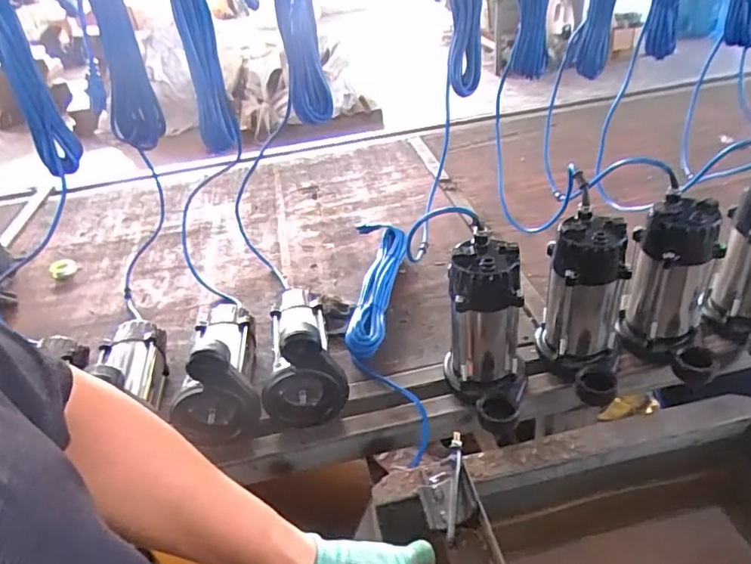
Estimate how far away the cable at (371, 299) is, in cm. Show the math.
Endpoints: (383, 223), (368, 359)
Physical size ≈ 26.3 cm
Apparent size = sqrt((383 - 368)^2 + (359 - 223)^2) = 137 px
Focal length ≈ 530 px
Distance from the camera = focal length * physical size / apparent size = 530 * 26.3 / 137 = 101.7 cm
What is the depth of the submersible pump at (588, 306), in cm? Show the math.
Endpoints: (610, 216), (587, 405)
Physical size ≈ 26.9 cm
Apparent size = sqrt((610 - 587)^2 + (405 - 216)^2) = 190 px
Distance from the camera = focal length * physical size / apparent size = 530 * 26.9 / 190 = 75.0 cm
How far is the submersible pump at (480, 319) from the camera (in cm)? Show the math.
Endpoints: (480, 229), (489, 431)
Physical size ≈ 27.6 cm
Apparent size = sqrt((489 - 480)^2 + (431 - 229)^2) = 202 px
Distance from the camera = focal length * physical size / apparent size = 530 * 27.6 / 202 = 72.4 cm
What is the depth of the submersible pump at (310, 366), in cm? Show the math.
Endpoints: (306, 289), (291, 426)
Physical size ≈ 21.6 cm
Apparent size = sqrt((306 - 291)^2 + (426 - 289)^2) = 138 px
Distance from the camera = focal length * physical size / apparent size = 530 * 21.6 / 138 = 83.0 cm
